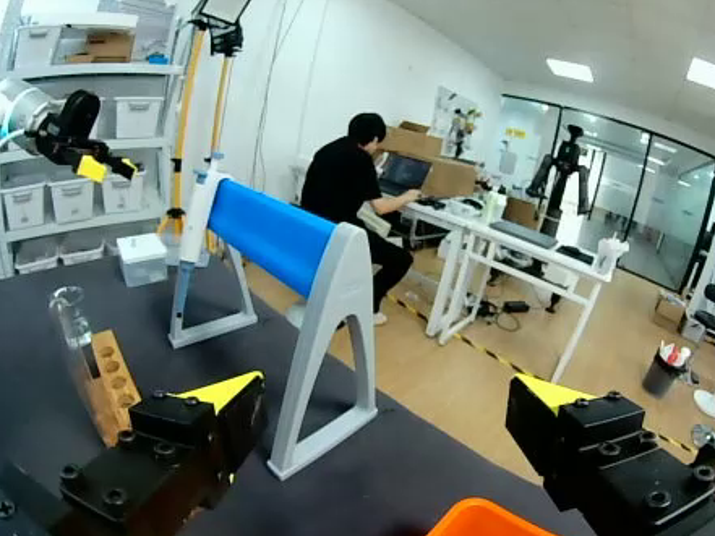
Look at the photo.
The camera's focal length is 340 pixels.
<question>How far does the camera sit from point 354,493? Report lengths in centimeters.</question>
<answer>Approximately 31 cm</answer>
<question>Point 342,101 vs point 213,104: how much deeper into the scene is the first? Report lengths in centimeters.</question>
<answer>Approximately 88 cm</answer>
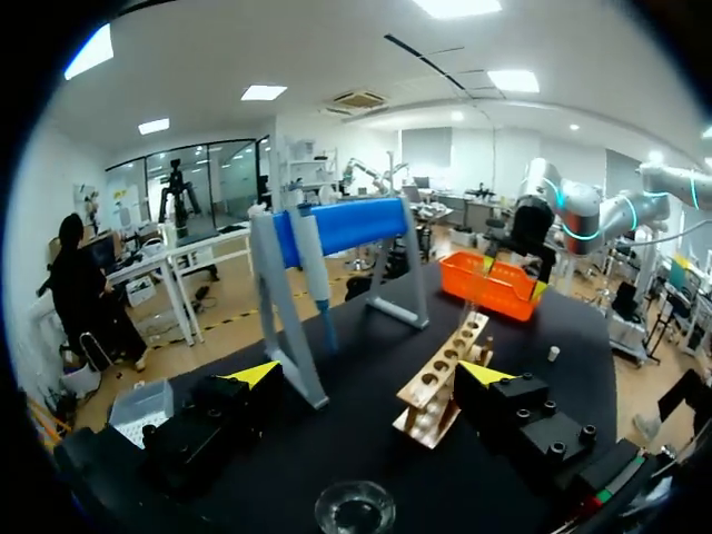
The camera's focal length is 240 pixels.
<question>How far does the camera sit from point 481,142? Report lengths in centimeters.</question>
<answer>Approximately 430 cm</answer>
